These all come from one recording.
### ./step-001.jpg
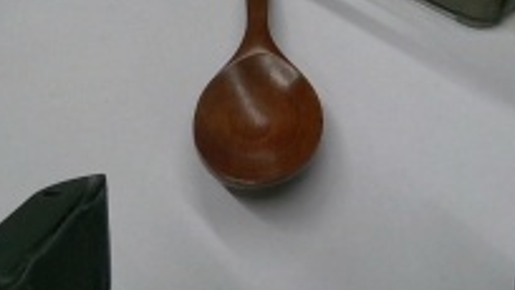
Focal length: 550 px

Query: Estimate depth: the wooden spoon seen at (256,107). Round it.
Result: 18 centimeters
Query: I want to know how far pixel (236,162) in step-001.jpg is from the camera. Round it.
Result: 16 centimeters
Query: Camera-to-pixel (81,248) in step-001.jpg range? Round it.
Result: 8 centimeters
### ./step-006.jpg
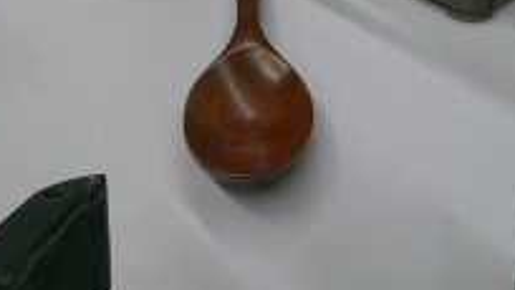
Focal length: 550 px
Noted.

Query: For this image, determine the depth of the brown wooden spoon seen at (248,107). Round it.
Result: 18 centimeters
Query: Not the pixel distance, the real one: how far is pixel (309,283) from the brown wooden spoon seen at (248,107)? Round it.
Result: 6 centimeters
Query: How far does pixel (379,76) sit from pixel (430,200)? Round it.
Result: 6 centimeters
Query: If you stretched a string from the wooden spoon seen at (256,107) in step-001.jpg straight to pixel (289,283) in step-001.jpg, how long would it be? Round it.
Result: 6 centimeters
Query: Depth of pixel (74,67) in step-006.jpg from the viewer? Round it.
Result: 22 centimeters
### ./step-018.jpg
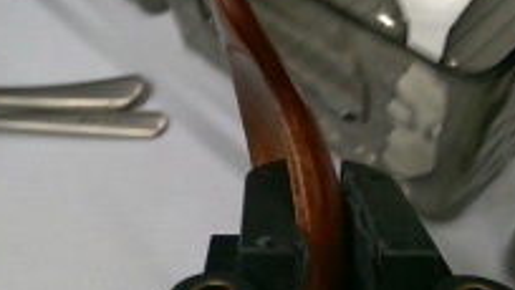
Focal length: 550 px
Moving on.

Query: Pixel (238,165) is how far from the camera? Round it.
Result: 22 centimeters
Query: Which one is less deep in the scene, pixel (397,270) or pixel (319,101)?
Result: Pixel (397,270)
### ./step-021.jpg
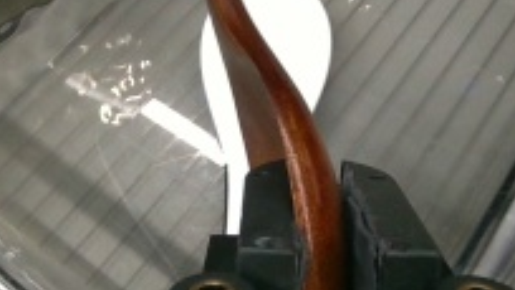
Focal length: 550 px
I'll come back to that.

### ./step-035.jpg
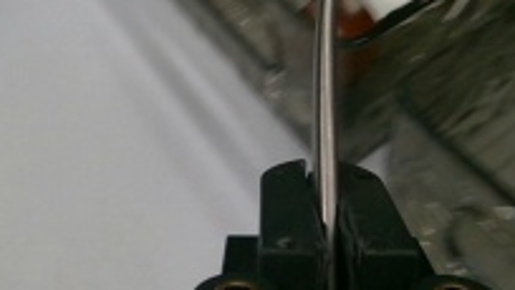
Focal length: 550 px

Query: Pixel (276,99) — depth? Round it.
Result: 23 centimeters
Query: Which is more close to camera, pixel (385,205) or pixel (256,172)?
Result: Pixel (385,205)
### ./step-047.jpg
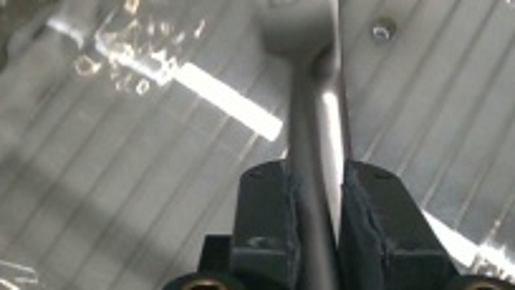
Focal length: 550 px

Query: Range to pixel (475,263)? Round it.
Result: 15 centimeters
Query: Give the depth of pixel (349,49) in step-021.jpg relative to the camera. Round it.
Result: 20 centimeters
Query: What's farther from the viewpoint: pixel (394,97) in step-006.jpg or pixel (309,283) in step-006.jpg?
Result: Pixel (394,97) in step-006.jpg
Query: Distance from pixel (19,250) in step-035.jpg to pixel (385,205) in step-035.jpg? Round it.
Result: 18 centimeters
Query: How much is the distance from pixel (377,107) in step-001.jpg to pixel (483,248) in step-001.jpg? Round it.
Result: 6 centimeters
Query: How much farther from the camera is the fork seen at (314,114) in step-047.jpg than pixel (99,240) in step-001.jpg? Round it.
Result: 7 centimeters
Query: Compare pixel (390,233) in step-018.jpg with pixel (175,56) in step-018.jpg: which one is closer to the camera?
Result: Pixel (390,233) in step-018.jpg
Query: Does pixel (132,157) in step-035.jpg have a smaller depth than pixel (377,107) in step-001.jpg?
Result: Nope
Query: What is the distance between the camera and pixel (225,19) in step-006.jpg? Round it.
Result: 23 centimeters
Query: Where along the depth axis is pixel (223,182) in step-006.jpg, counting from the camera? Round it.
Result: 17 centimeters
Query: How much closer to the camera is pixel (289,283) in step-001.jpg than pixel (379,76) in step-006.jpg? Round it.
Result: 5 centimeters
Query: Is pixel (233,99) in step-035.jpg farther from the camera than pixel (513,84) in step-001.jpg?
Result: Yep
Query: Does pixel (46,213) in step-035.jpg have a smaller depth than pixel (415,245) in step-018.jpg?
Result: Nope
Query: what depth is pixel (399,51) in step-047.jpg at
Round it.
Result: 17 centimeters
